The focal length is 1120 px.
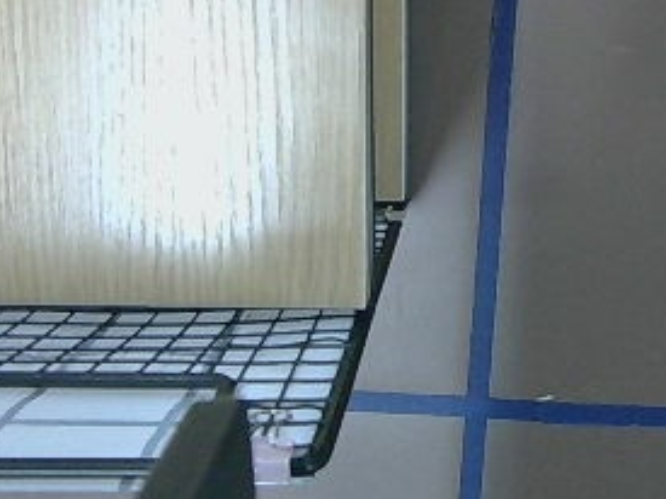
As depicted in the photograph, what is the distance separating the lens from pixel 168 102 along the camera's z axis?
40.4 centimetres

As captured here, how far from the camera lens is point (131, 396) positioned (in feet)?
1.214

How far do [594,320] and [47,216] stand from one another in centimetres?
22.8

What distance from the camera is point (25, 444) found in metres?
0.350

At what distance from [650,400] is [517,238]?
0.094 m

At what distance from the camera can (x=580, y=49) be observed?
0.460 meters

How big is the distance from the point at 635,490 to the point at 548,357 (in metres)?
0.073

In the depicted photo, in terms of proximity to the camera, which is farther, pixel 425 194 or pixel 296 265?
pixel 425 194

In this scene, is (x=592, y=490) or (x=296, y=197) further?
(x=592, y=490)

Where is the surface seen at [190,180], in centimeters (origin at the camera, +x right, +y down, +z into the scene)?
(-5.0, -2.5, 41.2)

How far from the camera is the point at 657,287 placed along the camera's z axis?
478 mm

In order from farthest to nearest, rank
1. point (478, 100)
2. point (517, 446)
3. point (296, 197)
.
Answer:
1. point (517, 446)
2. point (478, 100)
3. point (296, 197)

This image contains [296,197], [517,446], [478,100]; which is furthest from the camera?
[517,446]

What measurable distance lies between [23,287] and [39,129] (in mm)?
59

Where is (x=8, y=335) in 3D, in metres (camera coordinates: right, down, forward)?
(-0.116, 0.030, 0.433)

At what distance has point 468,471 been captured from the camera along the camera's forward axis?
506mm

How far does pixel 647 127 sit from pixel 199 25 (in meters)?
0.193

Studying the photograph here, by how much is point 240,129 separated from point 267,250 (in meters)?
0.046

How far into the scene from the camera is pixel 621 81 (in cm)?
46.1

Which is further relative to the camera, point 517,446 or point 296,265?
point 517,446

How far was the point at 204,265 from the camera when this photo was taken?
0.423m

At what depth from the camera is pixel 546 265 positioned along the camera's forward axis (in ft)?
1.580

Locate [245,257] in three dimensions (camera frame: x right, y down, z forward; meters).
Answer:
(-0.031, 0.003, 0.423)
